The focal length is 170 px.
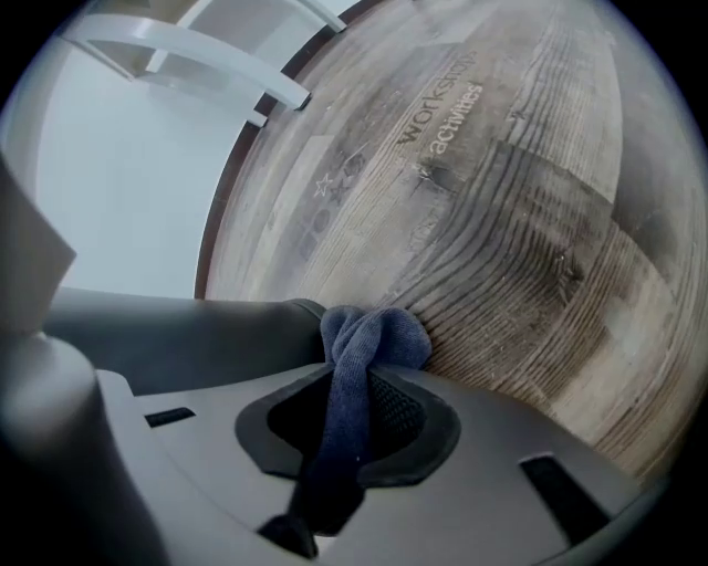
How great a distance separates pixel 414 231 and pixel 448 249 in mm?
30

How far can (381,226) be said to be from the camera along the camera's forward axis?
0.461ft

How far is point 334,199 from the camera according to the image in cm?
18.4

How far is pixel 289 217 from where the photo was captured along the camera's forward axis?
0.25 m

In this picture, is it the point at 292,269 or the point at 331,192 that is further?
the point at 292,269

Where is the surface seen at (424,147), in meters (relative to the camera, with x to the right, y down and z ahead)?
(0.064, -0.118, 0.117)

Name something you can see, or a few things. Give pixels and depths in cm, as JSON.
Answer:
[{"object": "blue cloth", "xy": [370, 338], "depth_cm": 10.0}]

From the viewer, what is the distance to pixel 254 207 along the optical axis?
39.0 cm

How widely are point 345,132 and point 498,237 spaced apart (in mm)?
231

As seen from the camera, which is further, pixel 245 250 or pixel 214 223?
pixel 214 223

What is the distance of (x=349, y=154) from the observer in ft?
0.58

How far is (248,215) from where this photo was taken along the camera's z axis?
16.67 inches

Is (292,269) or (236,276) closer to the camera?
(292,269)

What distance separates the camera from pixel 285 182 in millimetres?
283

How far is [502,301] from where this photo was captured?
0.08 meters

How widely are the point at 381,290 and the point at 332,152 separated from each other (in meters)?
0.21

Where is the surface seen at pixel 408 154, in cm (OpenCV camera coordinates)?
(5.2, -11.6, 12.7)

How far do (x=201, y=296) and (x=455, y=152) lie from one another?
154.5 centimetres
